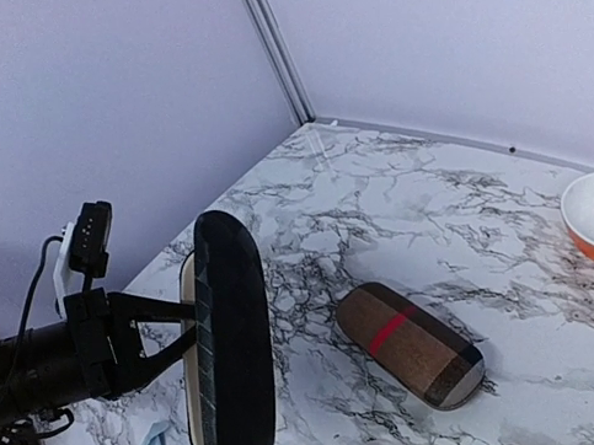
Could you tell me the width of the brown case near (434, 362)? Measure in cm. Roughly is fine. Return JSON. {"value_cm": 6}
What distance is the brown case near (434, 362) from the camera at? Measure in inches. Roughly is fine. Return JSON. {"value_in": 13}
